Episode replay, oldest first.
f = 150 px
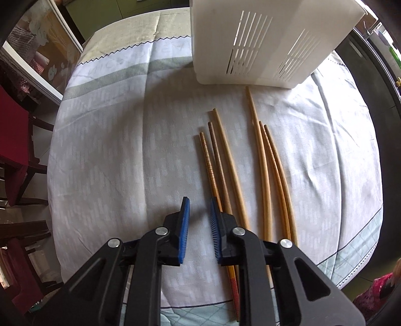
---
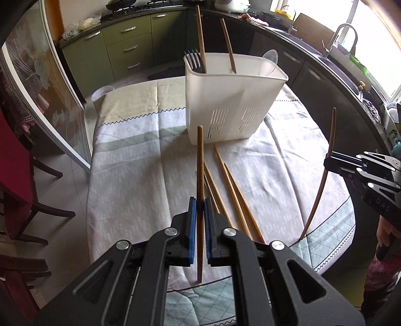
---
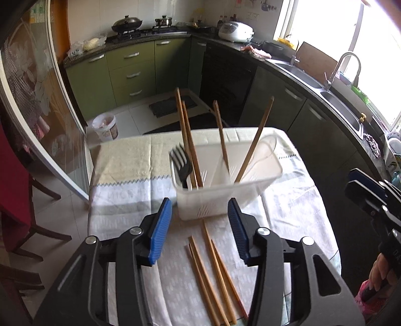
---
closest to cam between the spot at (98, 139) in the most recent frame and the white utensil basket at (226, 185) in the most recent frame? white utensil basket at (226, 185) in the most recent frame
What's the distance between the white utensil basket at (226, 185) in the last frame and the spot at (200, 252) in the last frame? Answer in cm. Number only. 17.2
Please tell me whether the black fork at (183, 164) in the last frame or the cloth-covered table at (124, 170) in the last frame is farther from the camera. cloth-covered table
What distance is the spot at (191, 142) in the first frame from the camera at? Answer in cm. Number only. 14.3
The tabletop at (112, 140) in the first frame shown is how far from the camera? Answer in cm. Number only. 14.2
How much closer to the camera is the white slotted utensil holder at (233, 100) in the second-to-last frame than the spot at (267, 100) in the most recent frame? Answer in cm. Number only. 71.5
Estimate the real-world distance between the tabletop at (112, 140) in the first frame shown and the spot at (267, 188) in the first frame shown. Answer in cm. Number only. 16.0
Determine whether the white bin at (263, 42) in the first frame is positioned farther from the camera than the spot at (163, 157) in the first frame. Nope
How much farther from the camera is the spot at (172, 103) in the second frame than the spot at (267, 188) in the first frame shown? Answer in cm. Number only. 20.6
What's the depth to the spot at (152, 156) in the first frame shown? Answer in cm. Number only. 14.0
